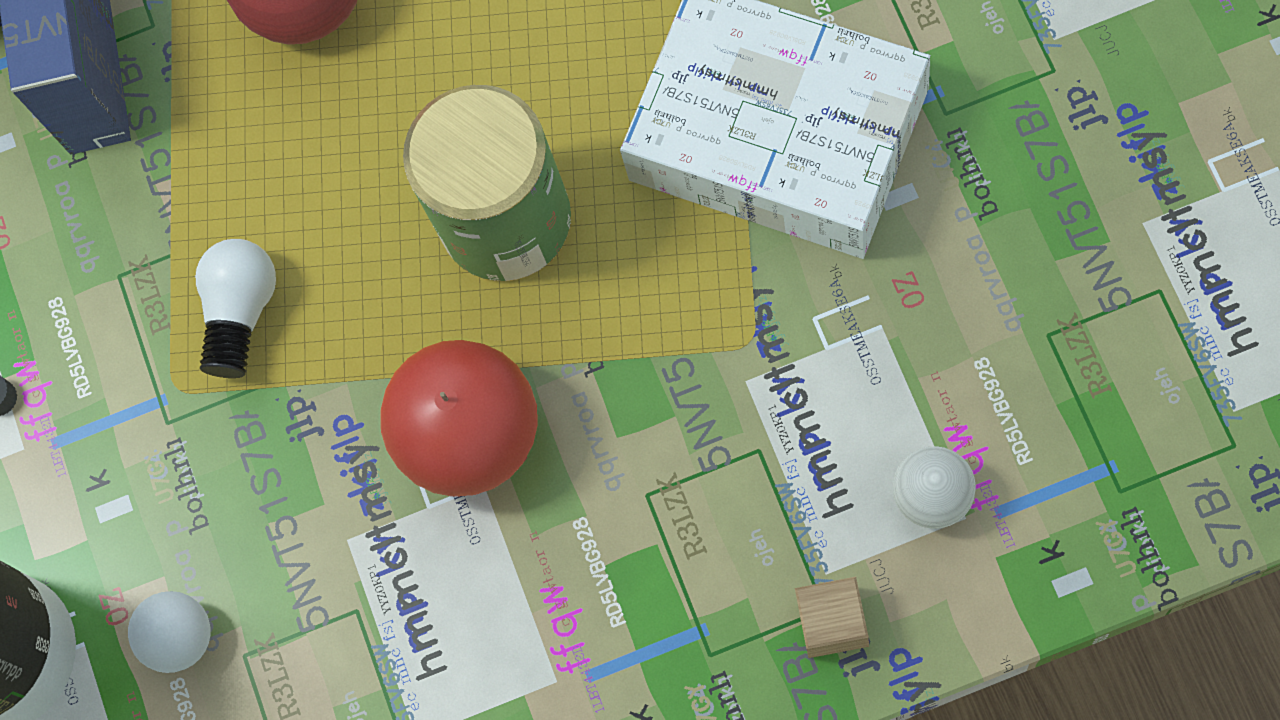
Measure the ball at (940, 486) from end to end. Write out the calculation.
True size: about 4.2 cm
Edges: (893, 492), (974, 482)
Apparent size = sqrt((974 - 893)^2 + (492 - 482)^2) = 82 px
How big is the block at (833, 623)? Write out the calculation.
True size: about 3.6 cm
Edges: (825, 582), (839, 651)
Apparent size = sqrt((839 - 825)^2 + (651 - 582)^2) = 70 px
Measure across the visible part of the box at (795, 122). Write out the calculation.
True size: about 14.2 cm
Edges: (651, 74), (901, 158)
Apparent size = sqrt((901 - 651)^2 + (158 - 74)^2) = 264 px
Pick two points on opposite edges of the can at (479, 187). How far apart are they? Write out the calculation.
True size: about 7.1 cm
Edges: (427, 214), (550, 152)
Apparent size = sqrt((550 - 427)^2 + (214 - 152)^2) = 138 px
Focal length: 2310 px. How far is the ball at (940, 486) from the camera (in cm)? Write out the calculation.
Distance from the camera = focal length * true size / apparent size = 2310 * 4.2 / 82 = 118.3 cm
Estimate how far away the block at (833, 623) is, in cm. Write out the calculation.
Distance from the camera = focal length * true size / apparent size = 2310 * 3.6 / 70 = 118.8 cm
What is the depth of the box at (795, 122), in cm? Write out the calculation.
Distance from the camera = focal length * true size / apparent size = 2310 * 14.2 / 264 = 124.2 cm
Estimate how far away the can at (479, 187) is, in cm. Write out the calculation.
Distance from the camera = focal length * true size / apparent size = 2310 * 7.1 / 138 = 118.8 cm
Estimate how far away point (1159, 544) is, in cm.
120.2
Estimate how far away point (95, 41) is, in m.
1.29
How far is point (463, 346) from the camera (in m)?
1.20
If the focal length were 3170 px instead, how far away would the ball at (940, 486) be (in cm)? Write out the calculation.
Distance from the camera = focal length * true size / apparent size = 3170 * 4.2 / 82 = 162.4 cm
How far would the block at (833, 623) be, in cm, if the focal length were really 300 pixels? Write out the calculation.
Distance from the camera = focal length * true size / apparent size = 300 * 3.6 / 70 = 15.4 cm
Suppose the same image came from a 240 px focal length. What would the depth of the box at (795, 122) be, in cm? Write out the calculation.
Distance from the camera = focal length * true size / apparent size = 240 * 14.2 / 264 = 12.9 cm
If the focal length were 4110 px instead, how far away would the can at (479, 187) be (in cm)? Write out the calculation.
Distance from the camera = focal length * true size / apparent size = 4110 * 7.1 / 138 = 211.5 cm
